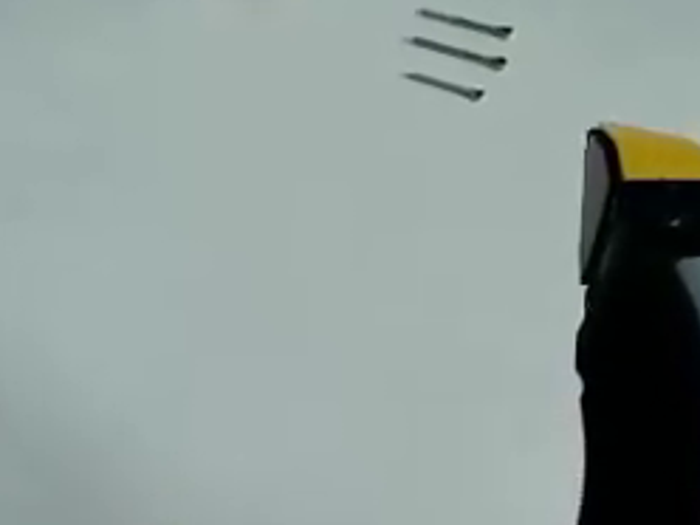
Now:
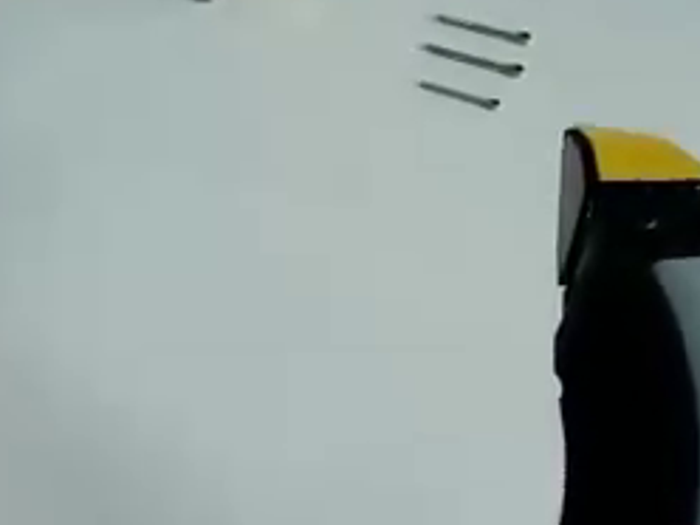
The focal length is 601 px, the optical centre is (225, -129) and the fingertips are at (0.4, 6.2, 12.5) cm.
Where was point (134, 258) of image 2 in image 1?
[127, 244]
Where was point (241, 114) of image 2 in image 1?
[234, 102]
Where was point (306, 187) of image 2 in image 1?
[299, 174]
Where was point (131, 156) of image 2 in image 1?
[124, 144]
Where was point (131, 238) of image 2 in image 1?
[124, 224]
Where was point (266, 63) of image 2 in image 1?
[258, 53]
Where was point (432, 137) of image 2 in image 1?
[420, 129]
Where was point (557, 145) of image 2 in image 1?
[579, 144]
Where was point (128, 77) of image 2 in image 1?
[119, 66]
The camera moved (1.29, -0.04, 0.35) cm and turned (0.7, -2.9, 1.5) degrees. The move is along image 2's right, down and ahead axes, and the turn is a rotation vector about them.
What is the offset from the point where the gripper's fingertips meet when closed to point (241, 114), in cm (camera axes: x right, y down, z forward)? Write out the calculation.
Same point in image 1: (234, 102)
Lens distortion: noticeable, but triangulation still works here
Without the rotation = (234, 102) rotated by (-0.7, 2.9, -1.5) degrees = (271, 110)
Disparity in x = 271 - 241 = 30 px
Pixels from centre = 271 - 225 = 46 px
Depth = (focal length * move right - pixels from centre * move ahead) / disparity = (601 * 1.29 - 46 * 0.35) / 30 = (775.29 - 16.1) / 30 = 759.19 / 30 = 25.3 cm
Right of the camera ~ 0.7 cm
Down from the camera ~ 10.8 cm
Offset = (right, down, depth) - fingertips = (0.7, 10.8, 25.3) - (0.4, 6.2, 12.5) = (0.3, 4.6, 12.8) cm
Between the fingers? no
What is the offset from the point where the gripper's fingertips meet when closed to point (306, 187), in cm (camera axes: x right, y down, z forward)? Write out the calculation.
Same point in image 1: (299, 174)
Lens distortion: noticeable, but triangulation still works here
Without the rotation = (299, 174) rotated by (-0.7, 2.9, -1.5) degrees = (339, 183)
Disparity in x = 339 - 306 = 33 px
Pixels from centre = 339 - 225 = 114 px
Depth = (focal length * move right - pixels from centre * move ahead) / disparity = (601 * 1.29 - 114 * 0.35) / 33 = (775.29 - 39.9) / 33 = 735.39 / 33 = 22.3 cm
Right of the camera ~ 3.3 cm
Down from the camera ~ 13.1 cm
Offset = (right, down, depth) - fingertips = (3.3, 13.1, 22.3) - (0.4, 6.2, 12.5) = (2.9, 6.9, 9.8) cm
Between the fingers? no
